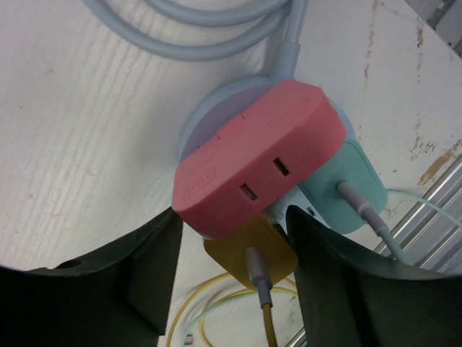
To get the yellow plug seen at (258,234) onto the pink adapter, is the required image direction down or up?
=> up
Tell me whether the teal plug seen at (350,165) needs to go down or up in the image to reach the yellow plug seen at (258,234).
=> down
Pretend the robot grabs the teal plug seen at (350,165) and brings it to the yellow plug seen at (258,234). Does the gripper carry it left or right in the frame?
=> left
